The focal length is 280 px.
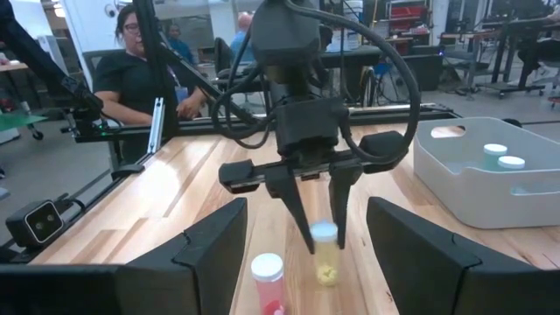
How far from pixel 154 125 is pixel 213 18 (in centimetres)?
334.0

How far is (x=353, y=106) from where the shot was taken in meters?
0.823

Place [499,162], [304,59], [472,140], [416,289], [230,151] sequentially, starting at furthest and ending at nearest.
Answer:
[230,151] → [472,140] → [499,162] → [304,59] → [416,289]

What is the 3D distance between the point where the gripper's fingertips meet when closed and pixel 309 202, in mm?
324

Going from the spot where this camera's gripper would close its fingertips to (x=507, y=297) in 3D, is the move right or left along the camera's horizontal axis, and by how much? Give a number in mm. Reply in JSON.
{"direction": "right", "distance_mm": 28}

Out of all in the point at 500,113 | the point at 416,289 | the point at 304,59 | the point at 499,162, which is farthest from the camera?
the point at 500,113

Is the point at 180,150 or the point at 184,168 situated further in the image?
the point at 180,150

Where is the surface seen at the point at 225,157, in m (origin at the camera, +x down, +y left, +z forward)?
(-0.004, 0.118, 0.608)

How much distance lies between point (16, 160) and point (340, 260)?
3.773 m

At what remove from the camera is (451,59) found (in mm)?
3714

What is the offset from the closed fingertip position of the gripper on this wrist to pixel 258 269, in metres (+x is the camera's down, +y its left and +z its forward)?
(0.072, 0.029, 0.123)

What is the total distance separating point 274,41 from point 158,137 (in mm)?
542

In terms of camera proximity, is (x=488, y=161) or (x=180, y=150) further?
(x=180, y=150)

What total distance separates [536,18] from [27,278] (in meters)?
4.645

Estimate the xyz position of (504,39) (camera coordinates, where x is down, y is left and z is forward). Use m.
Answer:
(-1.456, -2.744, 3.435)

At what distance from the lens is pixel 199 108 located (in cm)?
79.9

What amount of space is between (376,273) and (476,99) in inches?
159.56

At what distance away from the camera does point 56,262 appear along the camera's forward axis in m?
0.347

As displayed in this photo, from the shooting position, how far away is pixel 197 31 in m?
3.540

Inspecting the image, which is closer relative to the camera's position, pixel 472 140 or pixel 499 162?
pixel 499 162

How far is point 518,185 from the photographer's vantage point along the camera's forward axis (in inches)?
12.93

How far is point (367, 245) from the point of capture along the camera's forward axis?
0.334 meters

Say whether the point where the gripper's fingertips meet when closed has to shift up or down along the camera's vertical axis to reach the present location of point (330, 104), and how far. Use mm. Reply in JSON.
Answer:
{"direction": "up", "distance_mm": 65}

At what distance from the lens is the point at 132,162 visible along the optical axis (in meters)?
0.679

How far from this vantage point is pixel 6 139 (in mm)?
3279

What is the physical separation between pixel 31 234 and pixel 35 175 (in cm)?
284.9

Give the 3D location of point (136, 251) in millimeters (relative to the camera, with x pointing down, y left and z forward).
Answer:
(117, 181, 355)
